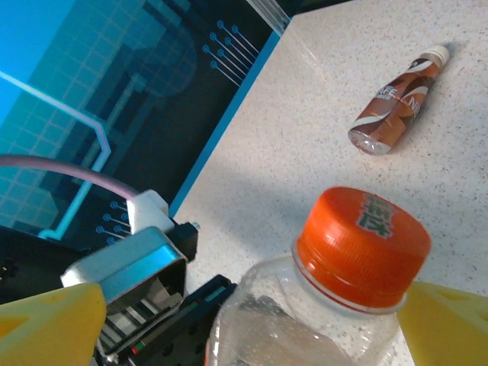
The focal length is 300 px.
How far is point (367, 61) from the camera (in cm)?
51.2
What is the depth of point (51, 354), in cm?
6.9
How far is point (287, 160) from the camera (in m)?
0.550
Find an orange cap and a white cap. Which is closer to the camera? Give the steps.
Orange cap: at (361, 247), depth ≈ 7.1 cm
White cap: at (438, 49), depth ≈ 38.9 cm
Depths: 7.1 < 38.9
Closer: orange cap
